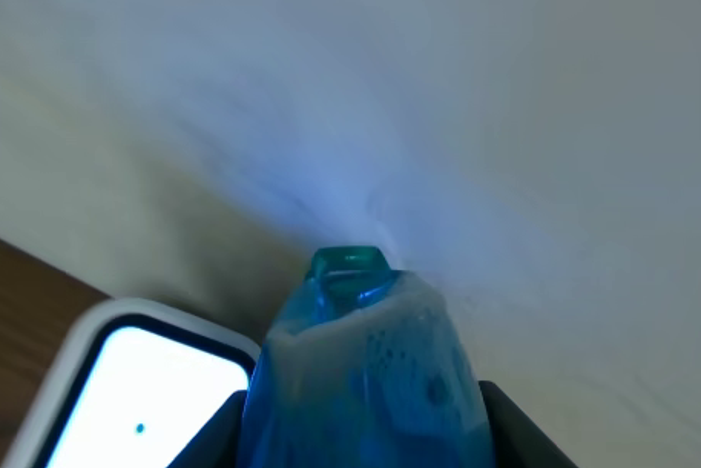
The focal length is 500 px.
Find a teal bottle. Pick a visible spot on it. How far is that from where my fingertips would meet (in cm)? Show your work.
Where the fingertips would meet: at (355, 432), depth: about 9.5 cm
Teal bottle: at (365, 448), depth: about 6.6 cm
Ahead = object depth - fingertip depth = 6.6 - 9.5 = -2.9 cm
Right of the fingertips: about 0.1 cm
Down from the fingertips: about -0.8 cm
Distance = sqrt(ahead^2 + right^2 + down^2) = sqrt((-2.9)^2 + 0.1^2 + (-0.8)^2) = 3.0 cm
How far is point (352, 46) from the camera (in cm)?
16.1
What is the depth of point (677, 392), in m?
0.23
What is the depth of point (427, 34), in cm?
15.3
